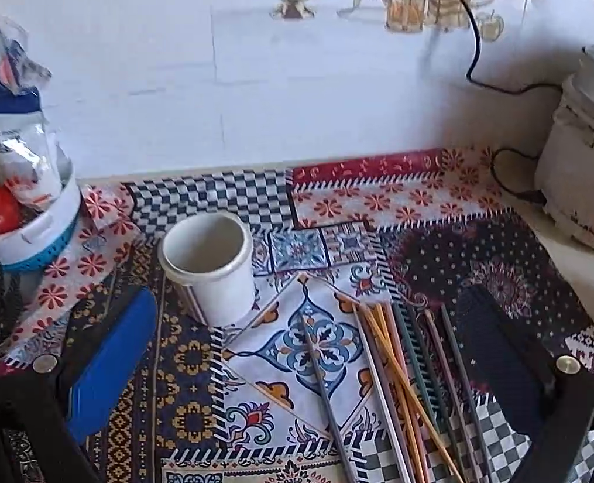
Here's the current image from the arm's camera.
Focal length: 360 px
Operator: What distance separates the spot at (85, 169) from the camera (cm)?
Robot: 47.8 cm
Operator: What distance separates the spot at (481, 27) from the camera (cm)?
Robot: 38.5 cm
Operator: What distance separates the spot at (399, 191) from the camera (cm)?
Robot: 53.7 cm
